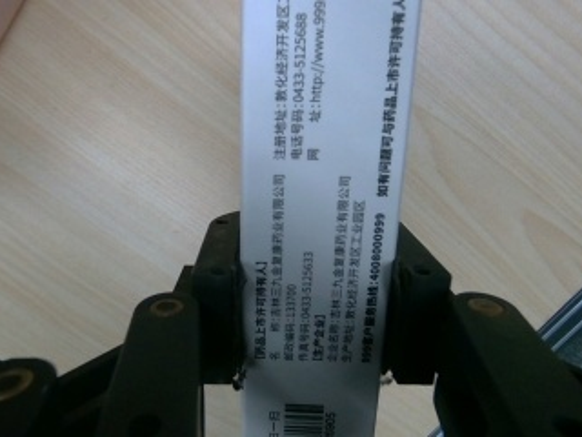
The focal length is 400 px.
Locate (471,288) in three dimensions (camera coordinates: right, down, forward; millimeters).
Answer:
(102, 40, 231)

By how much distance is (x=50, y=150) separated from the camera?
196 millimetres

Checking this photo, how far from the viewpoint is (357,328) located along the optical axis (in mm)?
83

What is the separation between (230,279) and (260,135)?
0.089ft

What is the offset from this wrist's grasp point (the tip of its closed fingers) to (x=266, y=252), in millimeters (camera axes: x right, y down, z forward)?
(-7, 0, -34)

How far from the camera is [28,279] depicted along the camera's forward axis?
0.702 ft

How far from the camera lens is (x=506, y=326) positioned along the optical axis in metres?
0.067

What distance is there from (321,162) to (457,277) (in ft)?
0.600

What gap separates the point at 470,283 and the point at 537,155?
0.250 feet

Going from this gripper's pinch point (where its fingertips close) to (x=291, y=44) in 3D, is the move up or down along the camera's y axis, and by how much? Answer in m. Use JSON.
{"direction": "up", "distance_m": 0.036}

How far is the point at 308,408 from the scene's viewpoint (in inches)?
3.49

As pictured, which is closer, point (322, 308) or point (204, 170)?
point (322, 308)

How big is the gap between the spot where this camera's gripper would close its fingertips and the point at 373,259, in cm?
3.6

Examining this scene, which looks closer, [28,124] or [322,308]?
[322,308]

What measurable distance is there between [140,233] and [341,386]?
15.8 cm

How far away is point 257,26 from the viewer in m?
0.067

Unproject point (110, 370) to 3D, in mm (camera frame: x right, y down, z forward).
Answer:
(-30, 26, 65)

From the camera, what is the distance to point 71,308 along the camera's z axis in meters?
0.220

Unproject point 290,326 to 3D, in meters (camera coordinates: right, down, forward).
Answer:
(0.000, 0.023, 0.083)

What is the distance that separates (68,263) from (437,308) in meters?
0.204

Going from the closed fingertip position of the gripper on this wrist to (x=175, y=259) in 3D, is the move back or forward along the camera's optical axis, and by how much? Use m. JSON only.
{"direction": "forward", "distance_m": 0.104}

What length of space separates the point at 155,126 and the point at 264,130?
0.143 metres

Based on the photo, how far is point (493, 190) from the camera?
216mm

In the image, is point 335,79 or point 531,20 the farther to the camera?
point 531,20

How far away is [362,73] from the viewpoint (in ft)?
0.230
